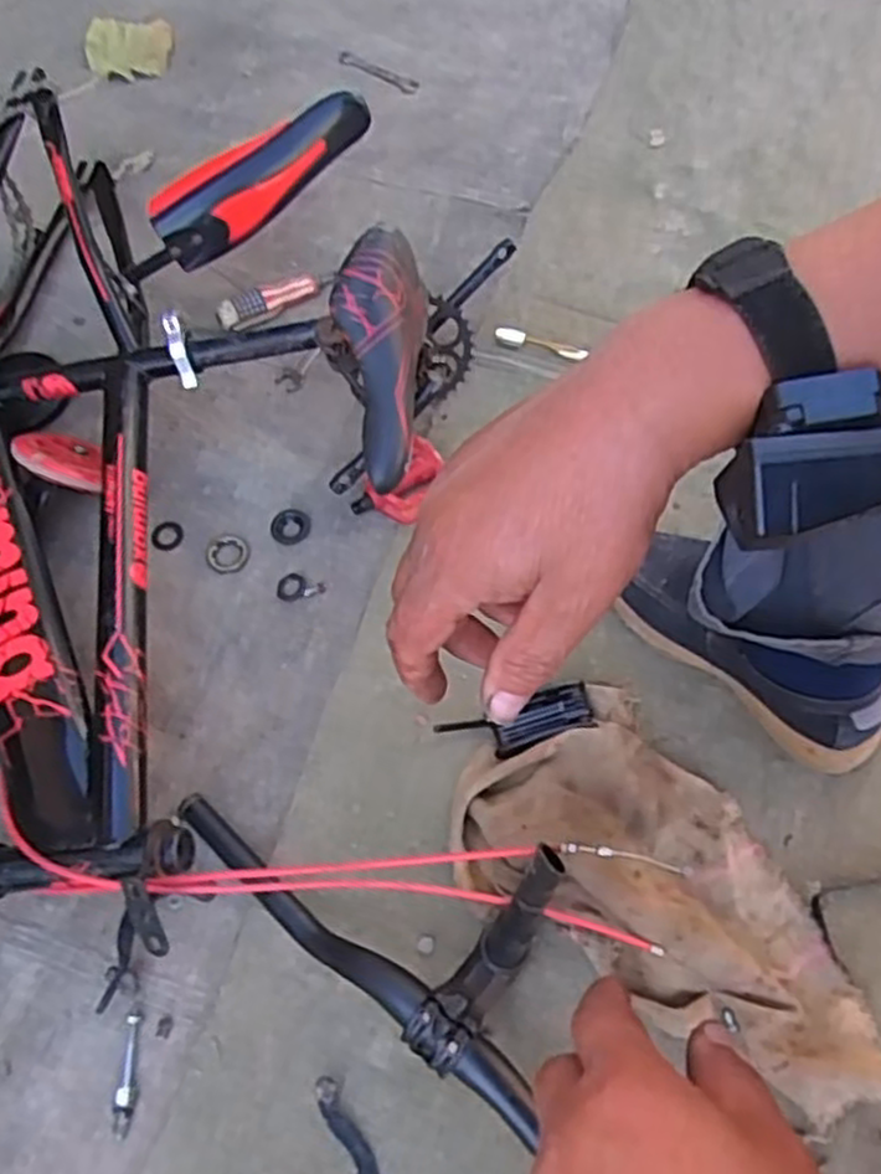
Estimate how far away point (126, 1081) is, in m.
0.633
